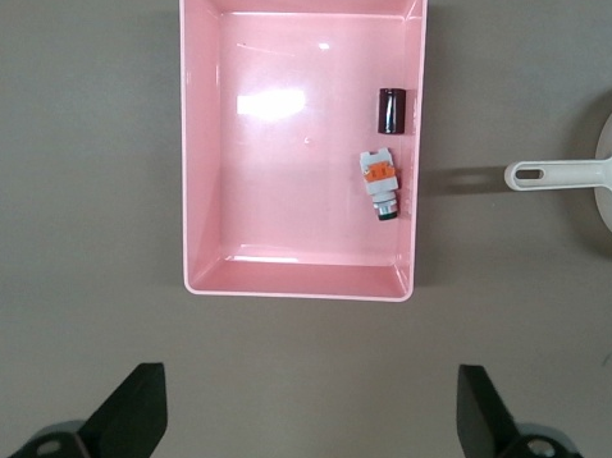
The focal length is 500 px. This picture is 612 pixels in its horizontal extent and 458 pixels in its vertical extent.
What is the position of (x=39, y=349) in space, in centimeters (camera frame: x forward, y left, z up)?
(67.2, 34.4, -15.6)

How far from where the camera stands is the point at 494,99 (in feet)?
1.852

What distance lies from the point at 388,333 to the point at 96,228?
0.387 m

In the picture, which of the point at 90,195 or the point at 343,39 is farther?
the point at 90,195

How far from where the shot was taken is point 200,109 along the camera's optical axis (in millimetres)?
545

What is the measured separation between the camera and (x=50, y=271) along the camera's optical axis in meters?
0.652

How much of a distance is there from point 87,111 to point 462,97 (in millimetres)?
450

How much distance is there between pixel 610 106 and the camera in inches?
21.81

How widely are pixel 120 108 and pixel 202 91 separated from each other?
0.401 feet

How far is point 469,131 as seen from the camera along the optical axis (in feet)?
1.883

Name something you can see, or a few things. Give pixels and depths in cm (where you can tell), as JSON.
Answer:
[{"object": "dark cylinder", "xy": [391, 110], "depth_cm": 55.7}, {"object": "orange band", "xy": [379, 169]}, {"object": "bin", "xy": [195, 150], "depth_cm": 53.9}]

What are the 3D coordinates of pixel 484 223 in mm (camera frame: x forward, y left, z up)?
(592, -218, 7)

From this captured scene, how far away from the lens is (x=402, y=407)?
642 millimetres

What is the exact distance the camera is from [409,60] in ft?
1.772

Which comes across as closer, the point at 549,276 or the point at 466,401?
the point at 466,401

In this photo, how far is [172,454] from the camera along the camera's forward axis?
26.86 inches

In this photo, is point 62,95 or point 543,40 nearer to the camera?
point 543,40

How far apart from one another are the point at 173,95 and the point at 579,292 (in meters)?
0.553
